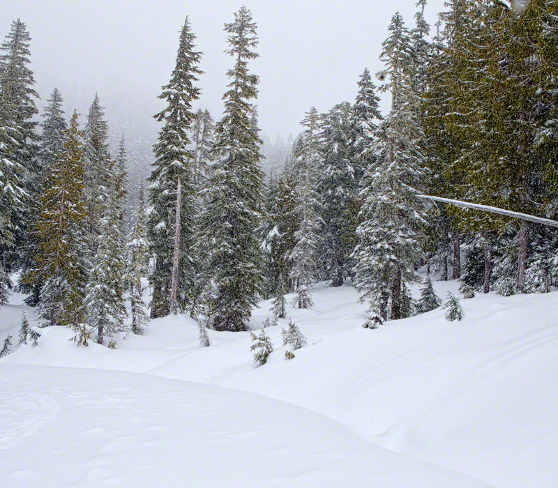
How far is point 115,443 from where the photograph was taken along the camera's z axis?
4.32 metres

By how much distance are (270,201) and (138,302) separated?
18.8 meters

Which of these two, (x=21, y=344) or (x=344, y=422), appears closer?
(x=344, y=422)

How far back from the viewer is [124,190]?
105 feet

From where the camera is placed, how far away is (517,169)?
1199 cm

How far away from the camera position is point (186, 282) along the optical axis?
23844 millimetres

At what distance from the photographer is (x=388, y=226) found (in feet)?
53.4

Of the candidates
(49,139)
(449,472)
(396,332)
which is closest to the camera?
(449,472)

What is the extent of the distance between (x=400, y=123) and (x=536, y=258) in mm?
8082

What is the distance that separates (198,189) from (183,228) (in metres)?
10.9

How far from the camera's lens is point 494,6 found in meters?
12.7

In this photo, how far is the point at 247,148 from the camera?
21.0 metres

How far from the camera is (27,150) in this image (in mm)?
25844

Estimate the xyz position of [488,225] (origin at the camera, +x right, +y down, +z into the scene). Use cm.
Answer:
(753, -66, 1287)

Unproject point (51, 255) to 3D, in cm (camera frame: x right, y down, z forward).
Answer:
(-1368, 69, 2152)

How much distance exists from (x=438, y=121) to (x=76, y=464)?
845 inches

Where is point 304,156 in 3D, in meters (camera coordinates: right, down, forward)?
(2.05, -7.06, 28.91)

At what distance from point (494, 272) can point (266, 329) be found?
10.8 meters

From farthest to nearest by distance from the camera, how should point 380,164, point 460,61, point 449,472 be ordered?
point 380,164, point 460,61, point 449,472

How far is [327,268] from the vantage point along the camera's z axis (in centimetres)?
3275

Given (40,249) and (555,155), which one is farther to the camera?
(40,249)

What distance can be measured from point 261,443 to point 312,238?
23.2m

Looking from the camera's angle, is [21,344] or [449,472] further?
[21,344]
